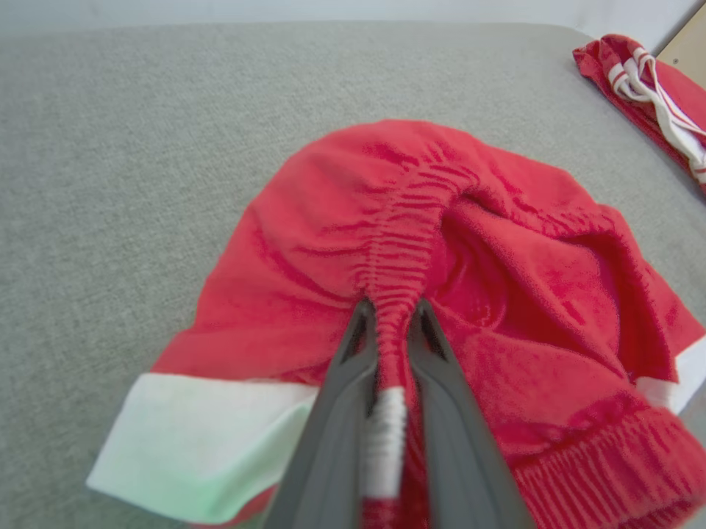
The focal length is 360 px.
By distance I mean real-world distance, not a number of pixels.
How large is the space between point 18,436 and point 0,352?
0.086ft

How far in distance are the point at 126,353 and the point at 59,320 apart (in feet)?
0.076

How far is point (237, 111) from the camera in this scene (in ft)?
0.631

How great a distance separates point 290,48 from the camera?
0.805ft

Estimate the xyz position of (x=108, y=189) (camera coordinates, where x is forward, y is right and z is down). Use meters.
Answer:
(0.147, -0.094, -0.029)

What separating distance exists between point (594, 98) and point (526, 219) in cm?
32.6

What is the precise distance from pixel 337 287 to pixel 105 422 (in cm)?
7.6

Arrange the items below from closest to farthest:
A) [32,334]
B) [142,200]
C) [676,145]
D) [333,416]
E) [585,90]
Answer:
[333,416], [32,334], [142,200], [676,145], [585,90]

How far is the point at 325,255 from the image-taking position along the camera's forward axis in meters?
0.107

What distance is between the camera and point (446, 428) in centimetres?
6.2

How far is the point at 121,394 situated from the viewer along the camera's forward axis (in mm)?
109

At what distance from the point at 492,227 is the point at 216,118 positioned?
0.145 m

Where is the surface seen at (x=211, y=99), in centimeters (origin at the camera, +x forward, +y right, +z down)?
(19.3, -7.2, -8.5)

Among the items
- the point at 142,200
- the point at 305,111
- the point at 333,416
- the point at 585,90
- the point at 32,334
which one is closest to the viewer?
the point at 333,416

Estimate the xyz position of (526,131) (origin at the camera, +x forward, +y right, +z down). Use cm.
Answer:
(26.2, 13.1, -10.0)

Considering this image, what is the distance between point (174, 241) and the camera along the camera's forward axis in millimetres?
140

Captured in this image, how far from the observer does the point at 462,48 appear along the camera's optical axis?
326mm

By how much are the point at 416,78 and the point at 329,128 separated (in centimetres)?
10.7

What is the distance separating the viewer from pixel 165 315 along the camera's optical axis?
124 millimetres

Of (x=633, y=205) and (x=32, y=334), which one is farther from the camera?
(x=633, y=205)

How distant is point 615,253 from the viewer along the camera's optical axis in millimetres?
129

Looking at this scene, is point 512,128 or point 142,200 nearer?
point 142,200
